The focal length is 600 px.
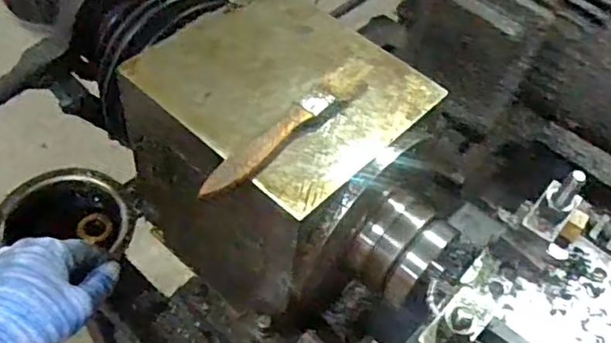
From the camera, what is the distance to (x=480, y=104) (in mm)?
615

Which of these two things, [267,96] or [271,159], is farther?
[267,96]

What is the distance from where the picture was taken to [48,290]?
16.91 inches

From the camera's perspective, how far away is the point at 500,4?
56.1cm

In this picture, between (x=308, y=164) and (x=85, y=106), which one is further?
(x=85, y=106)

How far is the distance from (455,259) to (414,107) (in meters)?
0.17

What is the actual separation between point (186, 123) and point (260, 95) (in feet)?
0.19

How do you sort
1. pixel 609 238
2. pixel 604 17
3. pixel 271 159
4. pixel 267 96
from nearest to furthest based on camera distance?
pixel 271 159
pixel 267 96
pixel 609 238
pixel 604 17

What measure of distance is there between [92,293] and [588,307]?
1.187ft

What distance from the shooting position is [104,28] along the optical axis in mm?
532

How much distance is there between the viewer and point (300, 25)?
457mm

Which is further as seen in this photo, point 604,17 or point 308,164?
point 604,17

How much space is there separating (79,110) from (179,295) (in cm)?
22.9

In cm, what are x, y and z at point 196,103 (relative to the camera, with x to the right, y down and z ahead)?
(-7.1, -4.5, 39.4)

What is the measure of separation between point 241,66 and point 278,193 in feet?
0.36

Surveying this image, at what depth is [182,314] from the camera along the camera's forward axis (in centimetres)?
62.9

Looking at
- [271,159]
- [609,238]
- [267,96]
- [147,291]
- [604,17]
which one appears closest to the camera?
[271,159]

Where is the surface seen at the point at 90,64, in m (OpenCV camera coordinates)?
(-0.192, -0.096, 0.540)

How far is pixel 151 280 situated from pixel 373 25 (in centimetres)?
54.9

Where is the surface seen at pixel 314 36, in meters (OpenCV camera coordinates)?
(0.007, -0.101, 0.450)

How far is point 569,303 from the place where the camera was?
440mm

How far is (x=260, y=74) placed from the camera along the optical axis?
1.389ft

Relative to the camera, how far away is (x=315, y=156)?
379 mm
